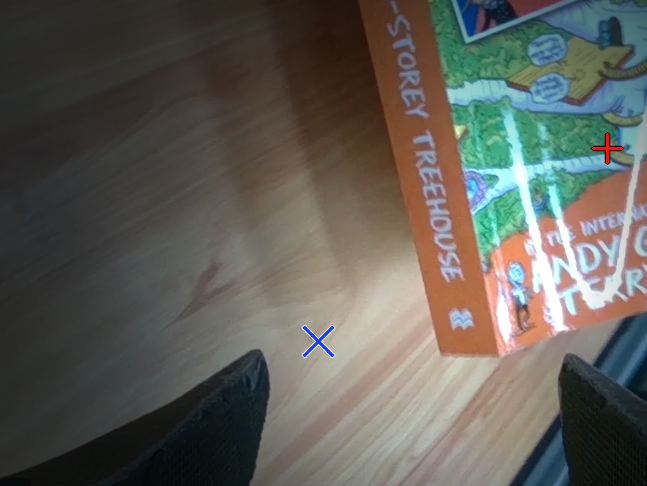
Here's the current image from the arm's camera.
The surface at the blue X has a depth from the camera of 0.263 m.
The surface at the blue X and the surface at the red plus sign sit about 0.134 m from each other.
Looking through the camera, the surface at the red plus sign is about 0.187 m away.
